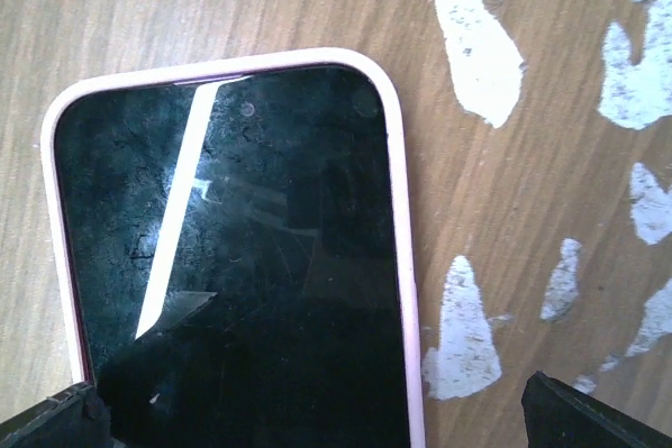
(1) Move the end effector until it points at the phone at (228, 204) — how far in each direction, sideways and vertical, in inches?
Solution: 0.8 inches to the left, 1.5 inches up.
(2) How far forward, along the gripper's axis, is the phone at (228, 204) from the tips of the jaws, in inches?
Solution: 0.8 inches.
